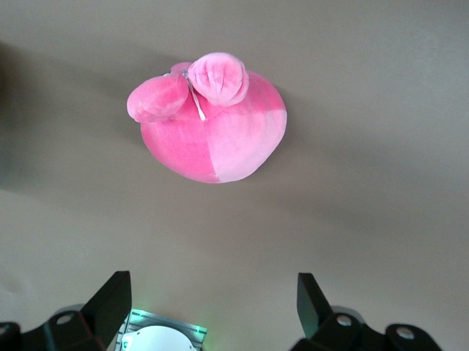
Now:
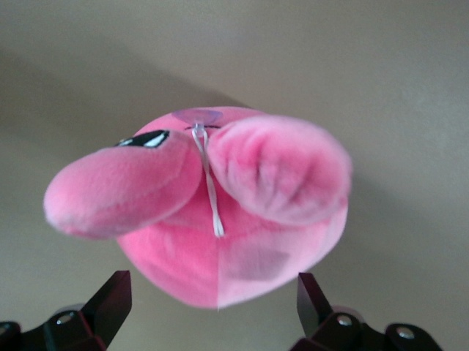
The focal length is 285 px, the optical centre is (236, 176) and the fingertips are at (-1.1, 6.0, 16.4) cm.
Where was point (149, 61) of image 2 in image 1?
[150, 49]
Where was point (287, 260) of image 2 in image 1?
[242, 132]
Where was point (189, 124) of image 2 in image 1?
[180, 70]
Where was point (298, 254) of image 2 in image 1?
[246, 127]
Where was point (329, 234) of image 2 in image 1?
[268, 121]
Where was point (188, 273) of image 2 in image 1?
[192, 144]
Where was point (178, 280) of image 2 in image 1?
[190, 152]
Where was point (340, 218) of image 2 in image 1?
[276, 115]
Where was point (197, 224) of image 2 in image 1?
[192, 117]
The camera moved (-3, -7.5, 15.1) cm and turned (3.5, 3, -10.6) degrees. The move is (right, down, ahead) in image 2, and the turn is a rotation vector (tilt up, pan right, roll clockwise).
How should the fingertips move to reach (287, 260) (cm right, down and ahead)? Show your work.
Same point in image 1: (242, 132)
Lens distortion: small
With the camera's turn undone = (242, 132) rotated by (-3.5, -3, 10.6) degrees = (233, 150)
Parallax in y = 150 − 260 = -110 px
Pixels from centre = 150 − 176 = -26 px
Depth = (focal length × move down − pixels from centre × move ahead) / parallax = (285 × (-7.5) − (-26) × 15.1) / (-110) = (-2137.5 − (-392.6)) / (-110) = -1744.9 / (-110) = 15.9 cm
Right of the camera = (x − centre x) × depth / focal length = (287 − 236) × 15.9 / 285 = 2.8 cm
Down from the camera = (y − centre y) × depth / focal length = (260 − 176) × 15.9 / 285 = 4.7 cm
From the fingertips = (right, down, depth) − fingertips = (2.8, 4.7, 15.9) − (-1.1, 6.0, 16.4) = (3.9, -1.3, -0.5) cm
Between the fingers? maybe
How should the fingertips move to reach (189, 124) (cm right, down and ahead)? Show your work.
Same point in image 1: (180, 70)
Lens distortion: too large to triangulate
Depth by eye ≈ 15.4 cm
Right of the camera = (x − centre x) × depth / focal length = (189 − 236) × 15.4 / 285 = -2.5 cm
Down from the camera = (y − centre y) × depth / focal length = (124 − 176) × 15.4 / 285 = -2.8 cm
From the fingertips = (right, down, depth) − fingertips = (-2.5, -2.8, 15.4) − (-1.1, 6.0, 16.4) = (-1.4, -8.8, -1.0) cm
Between the fingers? no
